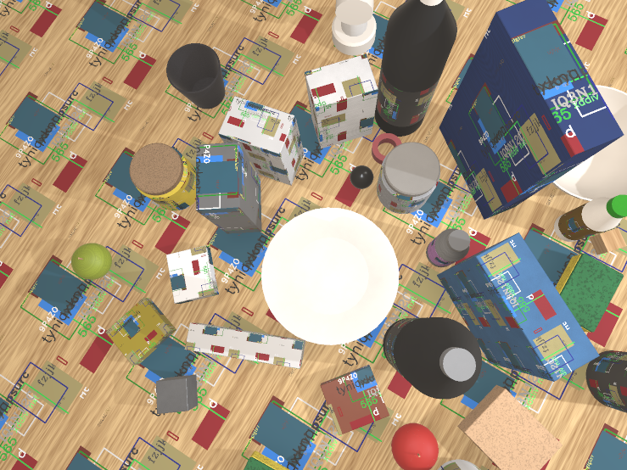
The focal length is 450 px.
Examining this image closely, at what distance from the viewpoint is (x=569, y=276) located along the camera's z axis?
691 mm

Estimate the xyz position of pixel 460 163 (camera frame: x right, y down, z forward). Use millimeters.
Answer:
(248, -121, 753)

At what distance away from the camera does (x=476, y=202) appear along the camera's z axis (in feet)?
2.463

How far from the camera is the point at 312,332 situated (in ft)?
2.350

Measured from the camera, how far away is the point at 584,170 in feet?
2.458

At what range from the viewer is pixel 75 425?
2.393ft

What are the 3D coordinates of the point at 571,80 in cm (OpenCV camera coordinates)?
(27.1, -16.3, 46.9)

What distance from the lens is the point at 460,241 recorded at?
24.57 inches

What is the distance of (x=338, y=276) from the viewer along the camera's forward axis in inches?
29.25

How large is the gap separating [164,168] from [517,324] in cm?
54.1

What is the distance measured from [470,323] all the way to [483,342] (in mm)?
33

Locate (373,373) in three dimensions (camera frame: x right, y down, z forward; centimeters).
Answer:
(9.7, 22.3, 71.4)

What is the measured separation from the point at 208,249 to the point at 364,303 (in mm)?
277

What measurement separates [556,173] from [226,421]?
59.8 centimetres

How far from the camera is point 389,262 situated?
728mm

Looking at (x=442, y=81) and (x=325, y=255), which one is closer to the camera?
(x=325, y=255)

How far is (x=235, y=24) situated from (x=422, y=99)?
41.3 cm

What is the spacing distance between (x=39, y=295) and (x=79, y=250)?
13.1 centimetres

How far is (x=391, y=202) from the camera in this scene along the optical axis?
2.328 feet

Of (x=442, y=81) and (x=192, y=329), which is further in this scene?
(x=442, y=81)
